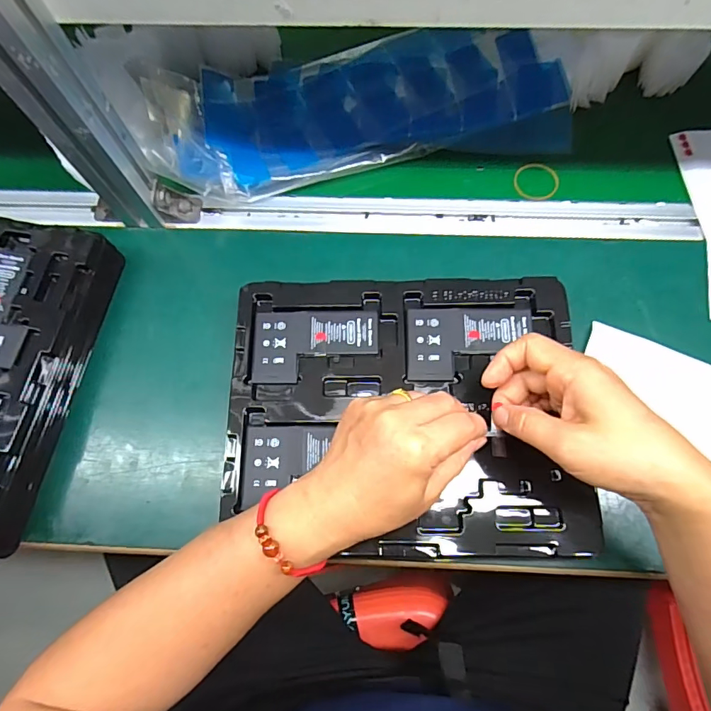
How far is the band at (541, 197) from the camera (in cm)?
46.8
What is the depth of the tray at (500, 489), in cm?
35.8
